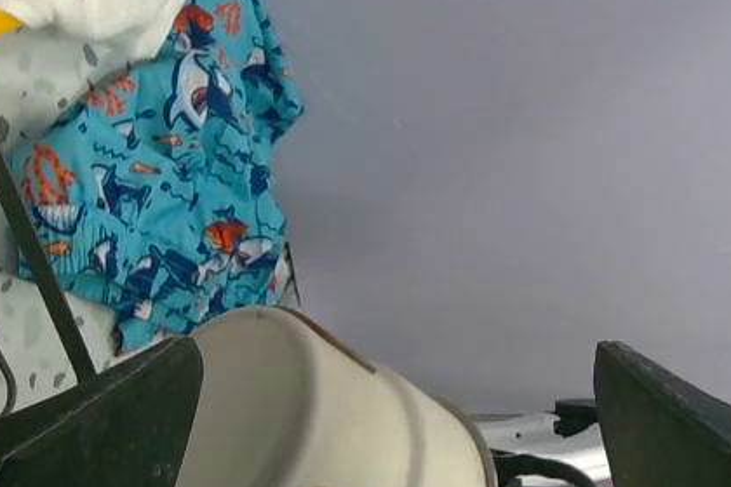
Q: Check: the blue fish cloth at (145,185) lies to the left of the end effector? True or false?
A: true
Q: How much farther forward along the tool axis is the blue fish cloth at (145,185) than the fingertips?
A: 271 mm
